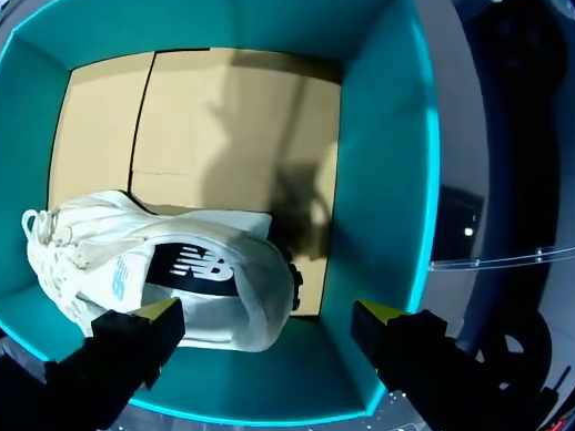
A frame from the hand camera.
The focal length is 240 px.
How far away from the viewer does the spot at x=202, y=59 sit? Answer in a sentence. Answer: The spot at x=202, y=59 appears at a camera distance of 0.200 m.
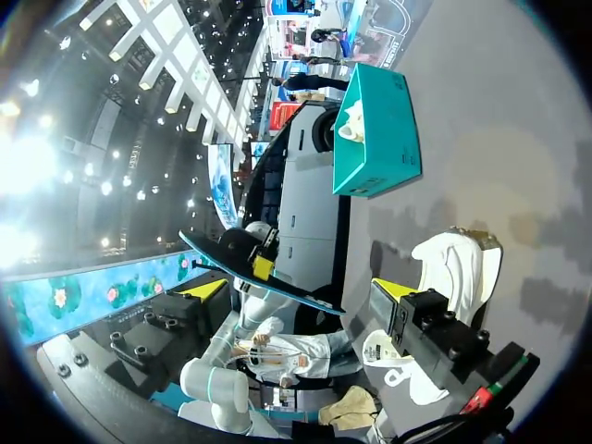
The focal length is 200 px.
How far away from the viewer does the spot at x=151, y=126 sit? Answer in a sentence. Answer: The spot at x=151, y=126 appears at a camera distance of 4.025 m.
